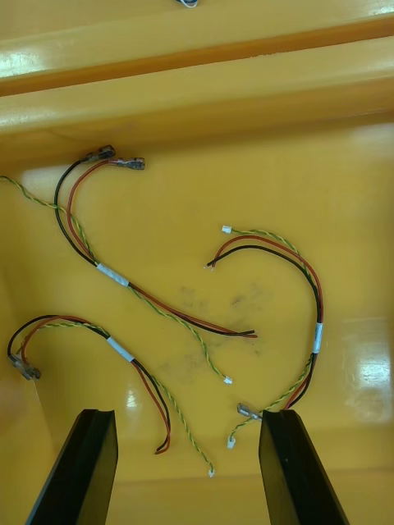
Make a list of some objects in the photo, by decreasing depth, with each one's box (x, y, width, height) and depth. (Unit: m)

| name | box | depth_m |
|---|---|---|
| wire harness | [7, 314, 208, 163] | 0.242 |
| wire harness | [0, 145, 257, 240] | 0.216 |
| wire harness | [206, 226, 117, 223] | 0.212 |
| yellow plastic bin | [0, 38, 394, 487] | 0.195 |
| yellow plastic bin | [0, 0, 394, 96] | 0.130 |

